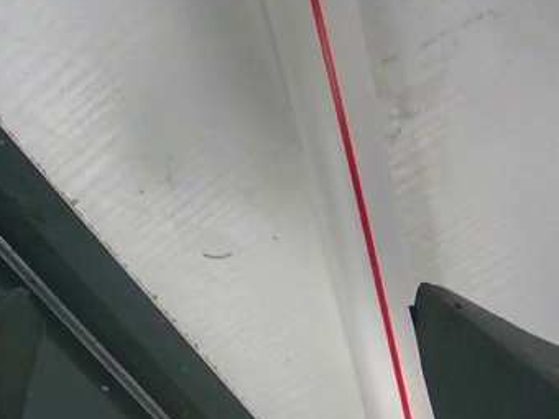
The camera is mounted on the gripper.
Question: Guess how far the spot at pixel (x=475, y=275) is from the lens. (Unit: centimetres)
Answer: Approx. 23.3 cm

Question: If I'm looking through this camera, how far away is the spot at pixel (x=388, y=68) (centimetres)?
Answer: Approx. 20.6 cm

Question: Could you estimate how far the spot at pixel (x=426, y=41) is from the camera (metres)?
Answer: Approx. 0.205 m

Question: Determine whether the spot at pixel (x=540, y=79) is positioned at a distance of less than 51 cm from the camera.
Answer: Yes

